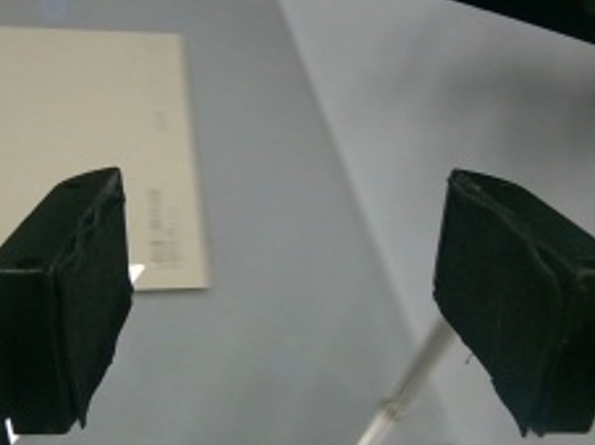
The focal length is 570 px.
point 349,370 depth:
19 cm
point 418,273 depth from viewpoint:
23 cm
camera proximity point 297,231 vs point 124,365:
point 124,365
